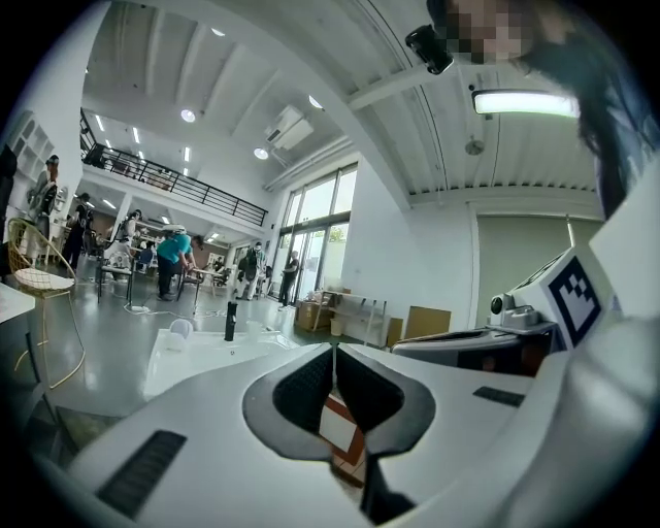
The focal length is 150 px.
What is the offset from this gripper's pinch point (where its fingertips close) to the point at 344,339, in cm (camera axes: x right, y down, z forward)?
(20.6, 115.8, 230.2)

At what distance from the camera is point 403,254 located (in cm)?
249.9

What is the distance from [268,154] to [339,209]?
4.038 meters

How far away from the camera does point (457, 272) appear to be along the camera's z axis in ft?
6.285

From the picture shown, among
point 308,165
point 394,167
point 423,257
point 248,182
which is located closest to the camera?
point 394,167

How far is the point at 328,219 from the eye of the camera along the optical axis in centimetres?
414.2

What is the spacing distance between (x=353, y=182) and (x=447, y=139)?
116.51 inches

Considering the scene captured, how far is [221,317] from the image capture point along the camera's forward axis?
2106 mm

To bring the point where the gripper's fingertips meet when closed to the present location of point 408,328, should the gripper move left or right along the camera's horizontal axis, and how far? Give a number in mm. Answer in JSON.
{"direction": "right", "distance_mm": 1173}

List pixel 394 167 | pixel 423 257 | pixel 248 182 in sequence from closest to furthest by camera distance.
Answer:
pixel 394 167 → pixel 423 257 → pixel 248 182

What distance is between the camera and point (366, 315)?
2.525m

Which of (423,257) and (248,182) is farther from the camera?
(248,182)

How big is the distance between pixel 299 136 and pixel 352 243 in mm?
3975

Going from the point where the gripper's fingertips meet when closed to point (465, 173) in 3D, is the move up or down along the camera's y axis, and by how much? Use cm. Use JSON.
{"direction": "up", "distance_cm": 140.3}

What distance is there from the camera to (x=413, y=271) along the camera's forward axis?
7.713 ft

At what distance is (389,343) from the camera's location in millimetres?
2225

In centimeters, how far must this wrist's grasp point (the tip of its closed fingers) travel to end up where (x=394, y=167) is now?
240.4

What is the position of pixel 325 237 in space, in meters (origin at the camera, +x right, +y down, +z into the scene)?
(-0.173, -0.759, 4.124)

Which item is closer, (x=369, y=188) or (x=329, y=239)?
(x=369, y=188)

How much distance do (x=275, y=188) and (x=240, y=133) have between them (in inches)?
103.18

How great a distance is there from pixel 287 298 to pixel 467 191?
14.765 feet

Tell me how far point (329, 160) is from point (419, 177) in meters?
3.377

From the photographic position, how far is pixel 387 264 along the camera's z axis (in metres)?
2.657

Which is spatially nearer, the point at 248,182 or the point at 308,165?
the point at 308,165

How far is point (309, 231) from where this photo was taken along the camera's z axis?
182.07 inches

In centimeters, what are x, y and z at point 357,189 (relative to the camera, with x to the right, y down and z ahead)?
(60.2, -181.9, 344.7)

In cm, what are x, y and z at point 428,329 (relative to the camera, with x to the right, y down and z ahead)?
(141.1, 93.0, 197.9)
